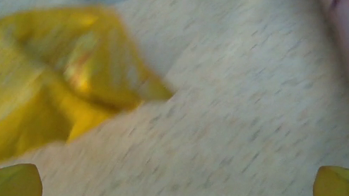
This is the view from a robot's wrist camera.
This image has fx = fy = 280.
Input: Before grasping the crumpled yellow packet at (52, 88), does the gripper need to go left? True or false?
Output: True.
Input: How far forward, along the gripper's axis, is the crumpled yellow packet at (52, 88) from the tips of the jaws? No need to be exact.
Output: Approx. 4 cm.
